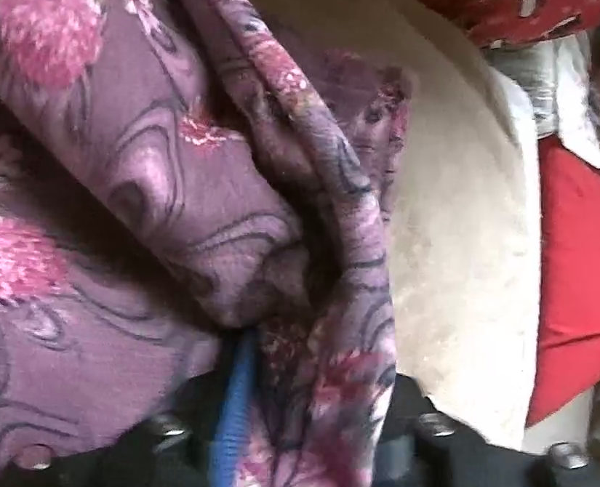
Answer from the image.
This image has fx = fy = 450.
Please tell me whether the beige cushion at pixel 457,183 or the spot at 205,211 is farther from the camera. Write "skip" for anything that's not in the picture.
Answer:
the beige cushion at pixel 457,183
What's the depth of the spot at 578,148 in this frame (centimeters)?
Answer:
47.7 cm
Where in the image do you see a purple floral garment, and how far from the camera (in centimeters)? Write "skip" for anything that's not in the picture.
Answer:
49,199, 12.0 cm
